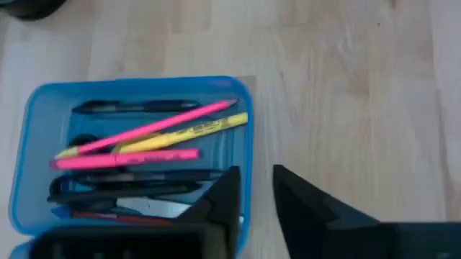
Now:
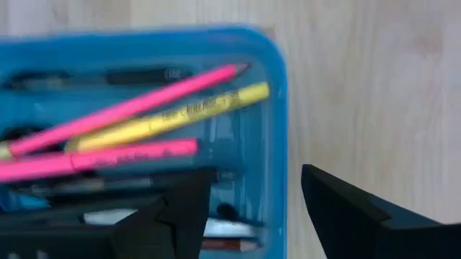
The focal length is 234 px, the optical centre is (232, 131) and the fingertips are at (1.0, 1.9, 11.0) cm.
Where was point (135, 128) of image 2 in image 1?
[158, 139]
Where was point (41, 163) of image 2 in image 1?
[95, 160]
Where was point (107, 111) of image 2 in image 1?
[141, 128]
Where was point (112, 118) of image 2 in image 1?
[144, 132]
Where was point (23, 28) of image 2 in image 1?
[96, 75]
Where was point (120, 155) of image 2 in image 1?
[146, 157]
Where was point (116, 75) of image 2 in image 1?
[150, 104]
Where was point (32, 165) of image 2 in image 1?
[90, 161]
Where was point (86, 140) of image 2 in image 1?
[125, 146]
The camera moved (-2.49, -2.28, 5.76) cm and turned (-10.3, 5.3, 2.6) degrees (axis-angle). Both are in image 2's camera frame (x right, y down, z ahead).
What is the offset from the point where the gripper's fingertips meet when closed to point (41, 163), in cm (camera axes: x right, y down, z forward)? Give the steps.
In image 1: (95, 160)
Lens distortion: small
With the camera's turn undone = (95, 160) rotated by (10.3, -5.3, -2.6) degrees = (66, 125)
Parallax in y = 125 - 163 = -38 px
Pixels from centre = 125 - 131 = -6 px
Depth = (focal length * move down - pixels from centre * move ahead) / parallax = (234 * (-2.28) - (-6) * 5.76) / (-38) = (-533.52 - (-34.56)) / (-38) = -498.96 / (-38) = 13.1 cm
Right of the camera = (x - centre x) * depth / focal length = (41 - 232) * 13.1 / 234 = -10.7 cm
Down from the camera = (y - centre y) * depth / focal length = (163 - 131) * 13.1 / 234 = 1.8 cm
From the fingertips = (right, down, depth) - fingertips = (-10.7, 1.8, 13.1) - (1.0, 1.9, 11.0) = (-11.7, -0.1, 2.1) cm
Would the fingertips close on that exact spot? no
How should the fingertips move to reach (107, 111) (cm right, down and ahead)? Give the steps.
In image 1: (141, 128)
Lens distortion: small
With the camera's turn undone = (141, 128) rotated by (10.3, -5.3, -2.6) degrees = (112, 89)
Parallax in y = 89 - 111 = -22 px
Pixels from centre = 89 - 131 = -42 px
Depth = (focal length * move down - pixels from centre * move ahead) / parallax = (234 * (-2.28) - (-42) * 5.76) / (-22) = (-533.52 - (-241.92)) / (-22) = -291.6 / (-22) = 13.3 cm
Right of the camera = (x - centre x) * depth / focal length = (107 - 232) * 13.3 / 234 = -7.1 cm
Down from the camera = (y - centre y) * depth / focal length = (111 - 131) * 13.3 / 234 = -1.1 cm
From the fingertips = (right, down, depth) - fingertips = (-7.1, -1.1, 13.3) - (1.0, 1.9, 11.0) = (-8.1, -3.0, 2.3) cm
Would the fingertips close on that exact spot? no
